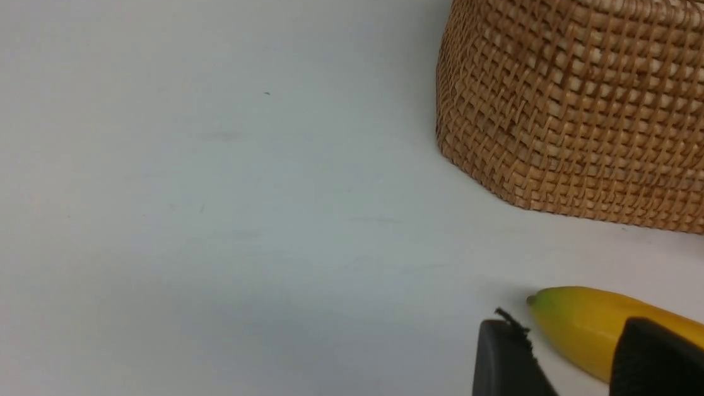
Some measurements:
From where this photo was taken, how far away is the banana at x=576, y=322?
around 8.8 inches
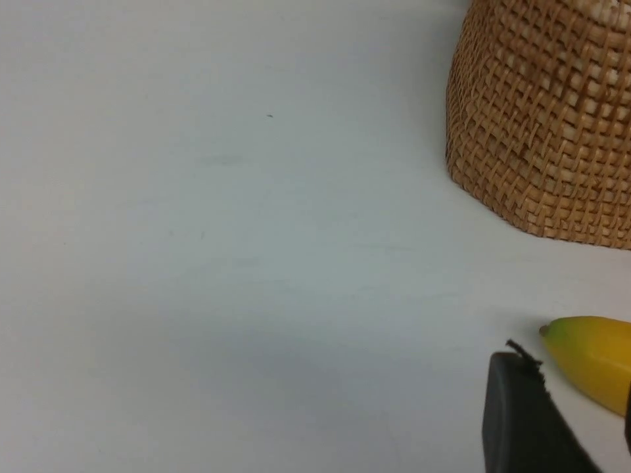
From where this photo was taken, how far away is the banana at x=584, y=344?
around 8.7 inches
